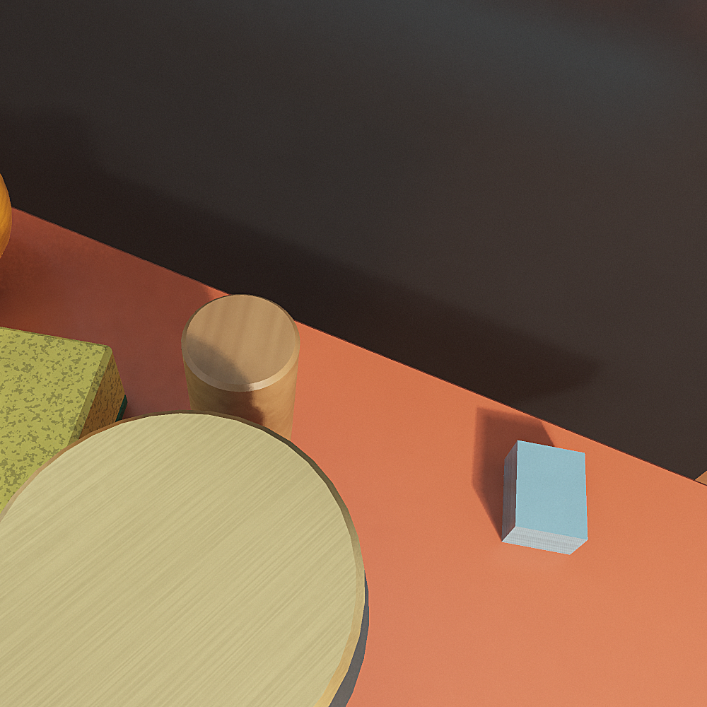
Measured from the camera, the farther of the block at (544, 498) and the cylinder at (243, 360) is the block.
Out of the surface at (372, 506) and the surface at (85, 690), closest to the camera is the surface at (85, 690).
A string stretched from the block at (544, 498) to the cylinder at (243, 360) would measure 5.2 inches.
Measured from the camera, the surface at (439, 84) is 16.0 inches away.
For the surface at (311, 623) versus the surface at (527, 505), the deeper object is the surface at (527, 505).
